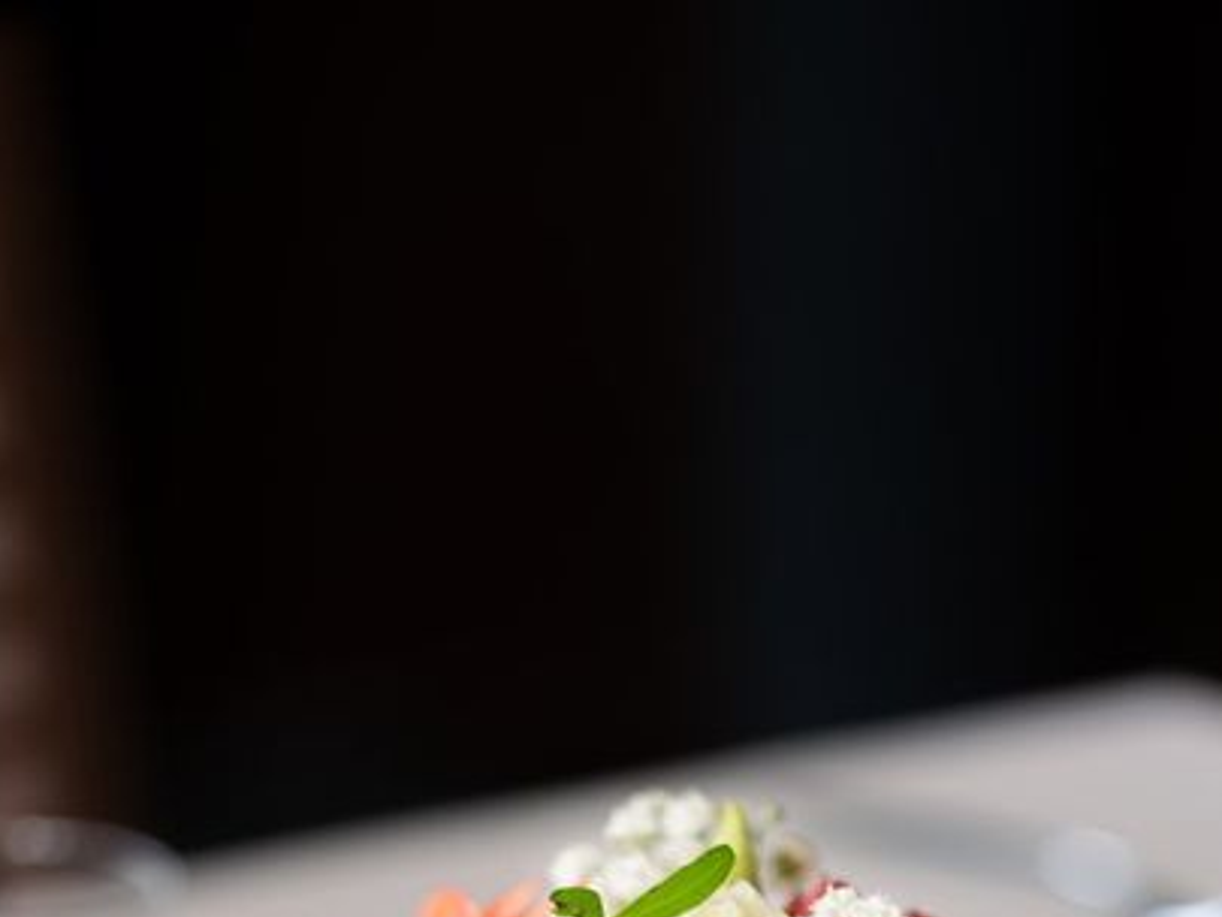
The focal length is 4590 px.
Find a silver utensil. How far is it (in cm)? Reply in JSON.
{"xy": [1081, 882], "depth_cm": 128.2}
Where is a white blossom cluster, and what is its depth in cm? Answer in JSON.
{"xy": [674, 846], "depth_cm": 79.2}
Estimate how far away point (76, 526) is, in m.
1.592
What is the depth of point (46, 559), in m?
1.584
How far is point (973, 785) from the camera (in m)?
1.408
